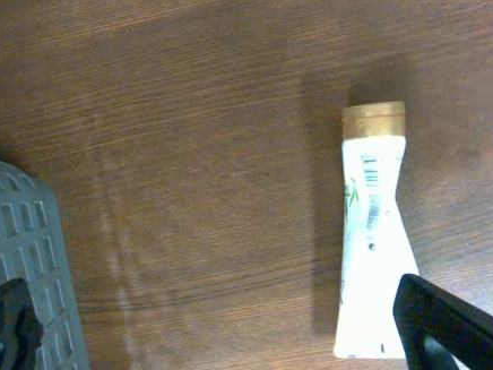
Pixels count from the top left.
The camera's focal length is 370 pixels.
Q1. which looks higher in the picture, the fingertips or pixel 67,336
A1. The fingertips

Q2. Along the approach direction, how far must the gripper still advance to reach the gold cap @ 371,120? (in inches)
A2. About 8.2 inches

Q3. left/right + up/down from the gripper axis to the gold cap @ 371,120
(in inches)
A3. Right by 4.9 inches; down by 0.9 inches

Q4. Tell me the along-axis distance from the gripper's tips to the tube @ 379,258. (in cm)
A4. About 16.3 centimetres

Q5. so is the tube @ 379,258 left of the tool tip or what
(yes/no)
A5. No

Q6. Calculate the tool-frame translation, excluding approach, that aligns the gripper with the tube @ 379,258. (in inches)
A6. Right by 5.2 inches; down by 4.9 inches

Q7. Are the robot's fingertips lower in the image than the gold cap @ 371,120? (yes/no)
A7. Yes

